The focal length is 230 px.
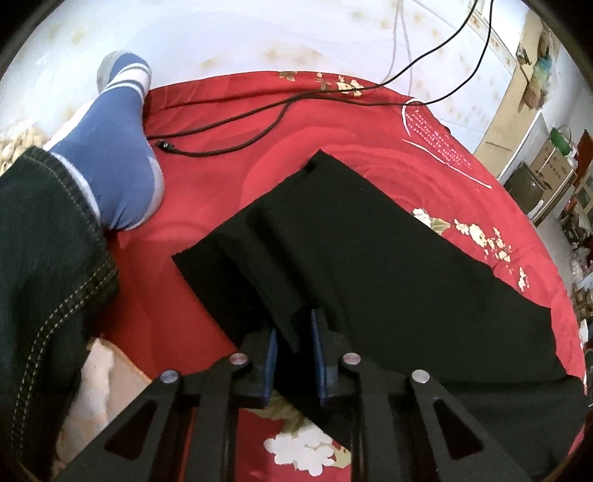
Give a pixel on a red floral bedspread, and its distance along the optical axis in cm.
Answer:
[229,170], 18.3 cm

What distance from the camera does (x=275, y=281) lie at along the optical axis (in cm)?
12.7

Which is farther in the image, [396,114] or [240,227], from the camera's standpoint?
[396,114]

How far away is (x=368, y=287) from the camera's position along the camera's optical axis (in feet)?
0.441

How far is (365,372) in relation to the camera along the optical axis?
0.224ft

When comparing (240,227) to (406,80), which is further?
(406,80)

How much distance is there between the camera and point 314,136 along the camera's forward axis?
216mm

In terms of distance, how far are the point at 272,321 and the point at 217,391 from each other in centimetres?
5.2

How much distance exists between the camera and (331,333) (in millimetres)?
94

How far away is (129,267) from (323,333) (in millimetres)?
135

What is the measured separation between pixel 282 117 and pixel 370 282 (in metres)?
0.201

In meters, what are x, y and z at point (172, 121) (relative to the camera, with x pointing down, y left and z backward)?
(-0.152, 0.137, -0.200)

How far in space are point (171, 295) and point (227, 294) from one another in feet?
0.124

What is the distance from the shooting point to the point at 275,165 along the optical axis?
18.9cm

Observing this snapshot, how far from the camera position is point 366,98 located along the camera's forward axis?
0.275m

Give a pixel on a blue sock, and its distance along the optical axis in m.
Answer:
(115, 147), 0.114 m

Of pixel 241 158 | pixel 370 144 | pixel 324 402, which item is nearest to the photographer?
pixel 324 402

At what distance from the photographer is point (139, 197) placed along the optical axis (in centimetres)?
13.8

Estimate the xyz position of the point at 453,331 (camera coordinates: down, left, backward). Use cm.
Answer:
(5.4, -11.4, -12.5)
